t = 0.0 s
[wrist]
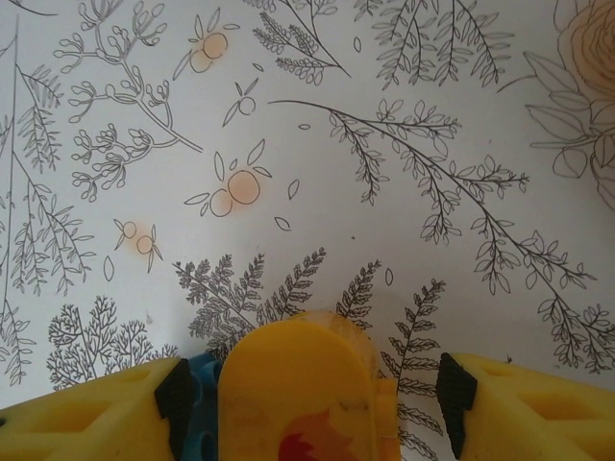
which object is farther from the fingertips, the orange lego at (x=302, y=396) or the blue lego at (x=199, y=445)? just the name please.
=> The blue lego
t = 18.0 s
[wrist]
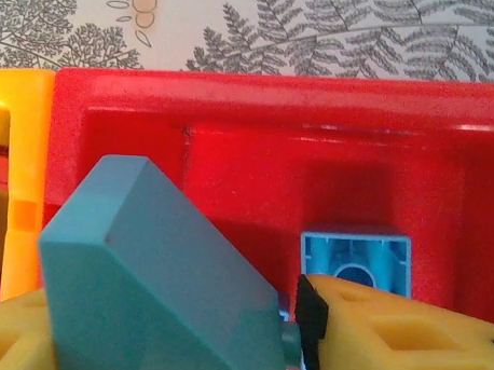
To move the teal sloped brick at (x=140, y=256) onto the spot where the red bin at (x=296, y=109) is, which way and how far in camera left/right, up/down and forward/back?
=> Right: 29 mm, then up: 24 mm, then forward: 17 mm
